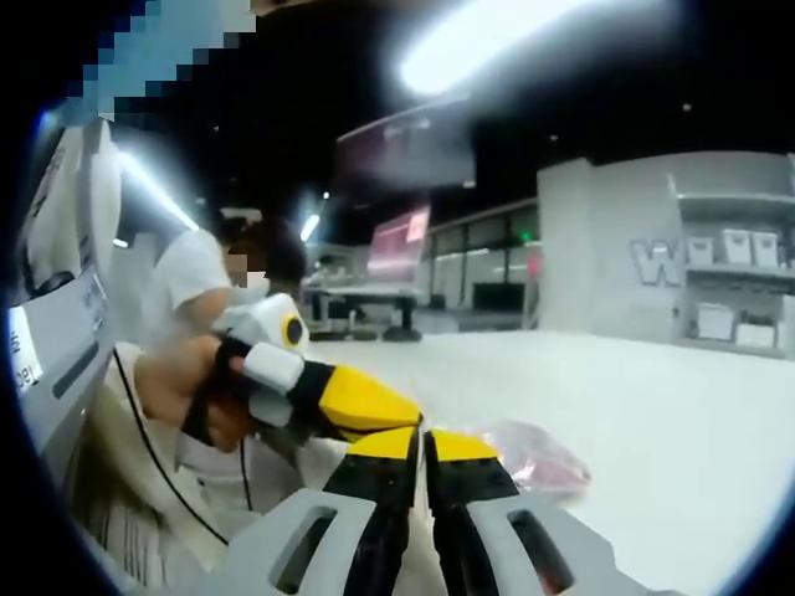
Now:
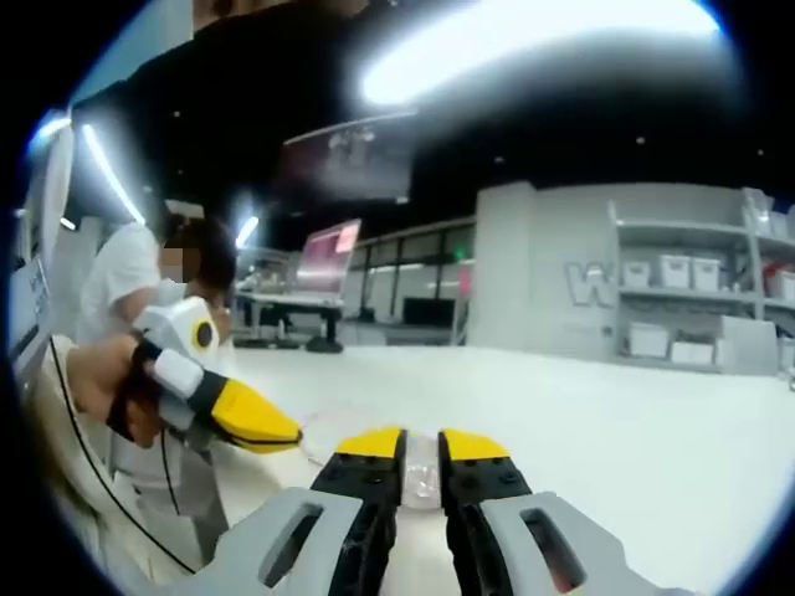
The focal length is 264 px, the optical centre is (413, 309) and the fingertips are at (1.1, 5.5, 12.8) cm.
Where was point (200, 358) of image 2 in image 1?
[295, 350]
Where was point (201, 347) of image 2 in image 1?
[291, 341]
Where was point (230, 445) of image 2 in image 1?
[329, 440]
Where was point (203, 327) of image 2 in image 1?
[292, 322]
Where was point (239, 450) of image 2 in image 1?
[337, 445]
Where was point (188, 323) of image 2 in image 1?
[276, 319]
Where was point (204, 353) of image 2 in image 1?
[295, 347]
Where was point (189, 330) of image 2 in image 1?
[278, 326]
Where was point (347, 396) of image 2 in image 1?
[425, 385]
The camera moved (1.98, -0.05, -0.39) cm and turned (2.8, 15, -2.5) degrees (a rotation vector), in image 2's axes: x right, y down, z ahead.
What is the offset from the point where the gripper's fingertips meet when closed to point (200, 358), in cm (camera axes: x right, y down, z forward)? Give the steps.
Match in image 1: (295, 350)
Lens distortion: too large to triangulate
Depth by eye: about 17.1 cm
Right of the camera: about -18.6 cm
Down from the camera: about 4.3 cm
From the fingertips = (right, down, depth) - fingertips = (-18.6, 4.3, 17.1) - (1.1, 5.5, 12.8) = (-19.7, -1.2, 4.3) cm
Between the fingers? no
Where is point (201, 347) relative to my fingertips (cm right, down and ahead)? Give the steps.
Match in image 1: (291, 341)
Lens distortion: too large to triangulate
Depth by eye: about 17.6 cm
Right of the camera: about -18.8 cm
Down from the camera: about 3.4 cm
From the fingertips = (right, down, depth) - fingertips = (-18.8, 3.4, 17.6) - (1.1, 5.5, 12.8) = (-19.9, -2.1, 4.8) cm
Between the fingers? no
